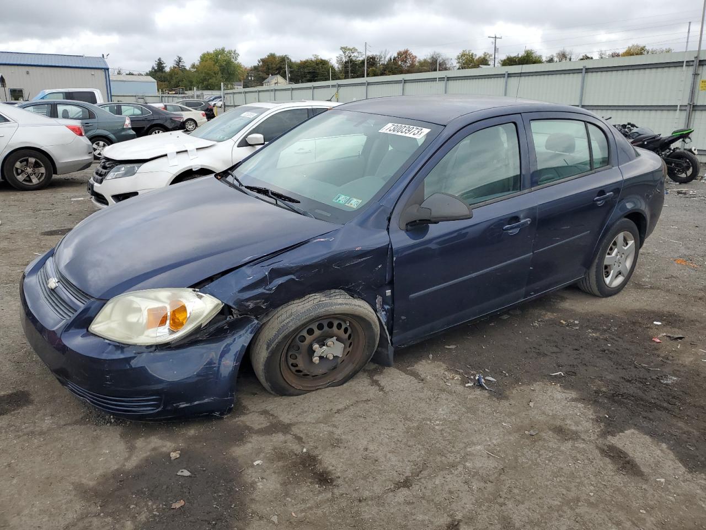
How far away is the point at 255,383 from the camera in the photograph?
3305 mm

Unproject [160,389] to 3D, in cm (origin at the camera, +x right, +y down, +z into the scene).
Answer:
(-90, 58, 266)

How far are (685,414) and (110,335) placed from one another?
3.09 meters

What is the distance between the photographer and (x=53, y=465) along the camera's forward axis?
102 inches

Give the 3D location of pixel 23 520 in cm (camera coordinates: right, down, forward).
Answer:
(-131, 102, 227)

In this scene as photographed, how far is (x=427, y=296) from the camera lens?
3.40m

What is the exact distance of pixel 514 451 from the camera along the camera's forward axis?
2.82 m

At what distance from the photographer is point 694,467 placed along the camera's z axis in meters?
2.75

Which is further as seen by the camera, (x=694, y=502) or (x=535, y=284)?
(x=535, y=284)

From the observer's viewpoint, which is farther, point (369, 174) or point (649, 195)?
point (649, 195)

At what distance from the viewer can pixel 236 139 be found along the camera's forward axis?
7223mm

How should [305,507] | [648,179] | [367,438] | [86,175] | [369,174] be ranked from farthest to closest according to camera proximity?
[86,175], [648,179], [369,174], [367,438], [305,507]

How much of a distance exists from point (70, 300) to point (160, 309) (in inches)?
22.5

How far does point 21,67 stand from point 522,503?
49474 millimetres

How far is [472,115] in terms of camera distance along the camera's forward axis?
3639 millimetres

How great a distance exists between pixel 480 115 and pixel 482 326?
61.4 inches

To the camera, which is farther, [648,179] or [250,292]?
[648,179]

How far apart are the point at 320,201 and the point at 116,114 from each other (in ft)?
48.1

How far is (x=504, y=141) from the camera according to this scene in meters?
3.75

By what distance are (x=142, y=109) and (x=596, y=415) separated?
17347 mm

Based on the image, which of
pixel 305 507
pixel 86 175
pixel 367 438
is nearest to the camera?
pixel 305 507

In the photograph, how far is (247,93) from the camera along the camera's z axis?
35.9 m

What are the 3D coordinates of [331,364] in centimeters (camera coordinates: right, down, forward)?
(-12, 56, 323)
